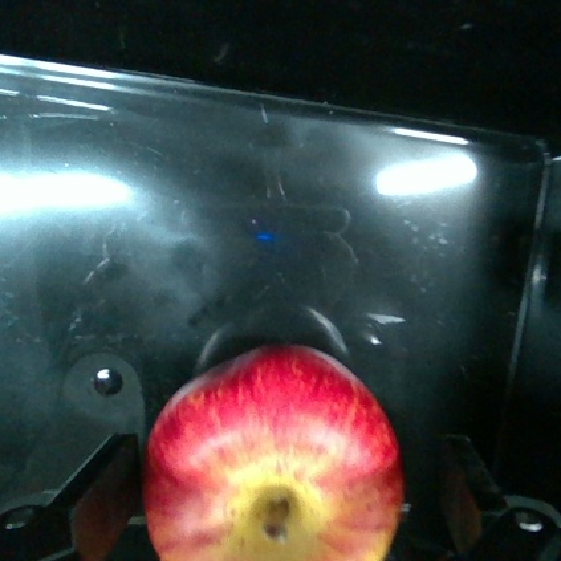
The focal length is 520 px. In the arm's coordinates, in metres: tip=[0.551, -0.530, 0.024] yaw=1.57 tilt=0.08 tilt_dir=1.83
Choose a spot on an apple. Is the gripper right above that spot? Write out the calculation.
Apple: pixel (275, 470)
Going straight down, the gripper lands at: (290, 464)
Gap right in the image: about -0.004 m
Gap up in the image: about 0.015 m
Image right, in the arm's axes = (cos(yaw), sin(yaw)) = (cos(1.57), sin(1.57)) = (0.001, 1.000)
Image up, in the arm's axes = (-sin(yaw), cos(yaw)) = (-1.000, 0.001)
Move = gap right * image right + gap up * image up = -0.004 * (0.001, 1.000) + 0.015 * (-1.000, 0.001) = (-0.015, -0.004) m
Target = tip + move = (0.551, -0.530) + (-0.015, -0.004) = (0.536, -0.534) m
Length of the move = sqrt((-0.015)^2 + (-0.004)^2) = 0.016 m
Lined up (within 0.02 m)? 0.016 < 0.02, so yes
